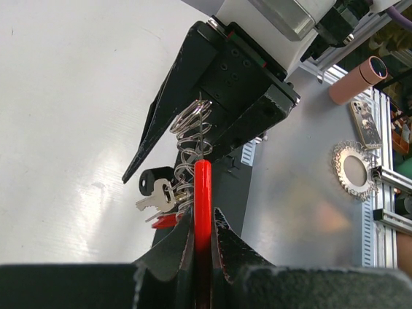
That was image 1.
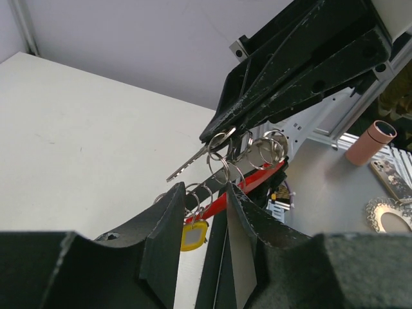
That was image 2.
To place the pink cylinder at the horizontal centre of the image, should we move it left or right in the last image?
left

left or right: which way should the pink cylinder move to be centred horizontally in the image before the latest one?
left

